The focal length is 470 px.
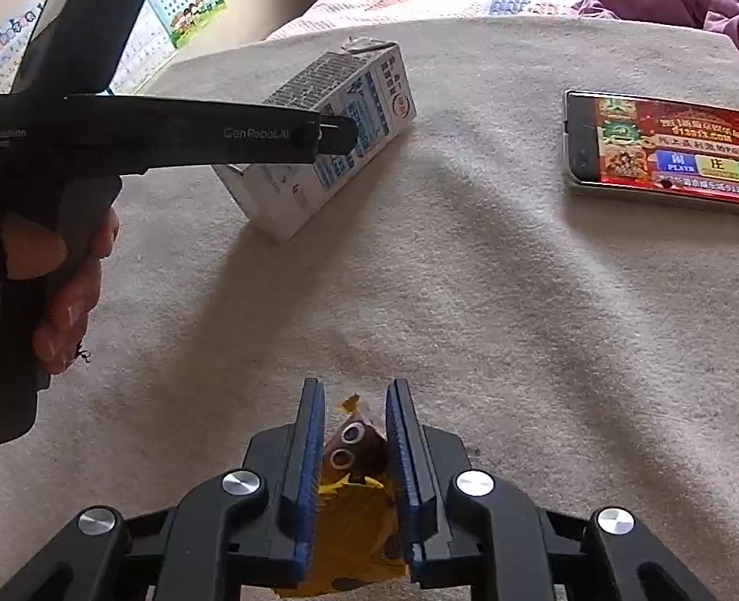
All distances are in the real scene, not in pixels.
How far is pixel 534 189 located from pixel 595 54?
0.455 ft

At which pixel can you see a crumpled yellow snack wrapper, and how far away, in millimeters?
[349,536], 99 millimeters

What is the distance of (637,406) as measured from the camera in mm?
142

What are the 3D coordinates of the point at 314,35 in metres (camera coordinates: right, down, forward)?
(-0.046, -0.231, 0.359)

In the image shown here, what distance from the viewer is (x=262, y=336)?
20.4cm

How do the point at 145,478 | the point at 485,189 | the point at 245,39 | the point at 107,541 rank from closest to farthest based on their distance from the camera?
the point at 107,541, the point at 145,478, the point at 485,189, the point at 245,39

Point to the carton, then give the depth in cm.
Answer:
[363, 117], 22.4 cm

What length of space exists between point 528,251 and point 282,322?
111mm

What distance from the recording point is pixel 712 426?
129 mm

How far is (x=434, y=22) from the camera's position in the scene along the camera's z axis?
1.060 ft

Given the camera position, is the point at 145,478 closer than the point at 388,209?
Yes

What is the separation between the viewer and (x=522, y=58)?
0.877 feet

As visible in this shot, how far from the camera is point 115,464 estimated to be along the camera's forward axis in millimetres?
187

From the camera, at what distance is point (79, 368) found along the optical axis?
226mm

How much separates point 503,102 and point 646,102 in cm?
8.5

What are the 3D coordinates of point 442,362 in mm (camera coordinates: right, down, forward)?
(28, 24, 175)

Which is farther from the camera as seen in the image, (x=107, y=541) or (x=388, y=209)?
(x=388, y=209)

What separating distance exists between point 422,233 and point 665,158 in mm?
128

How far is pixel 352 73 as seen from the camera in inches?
8.22
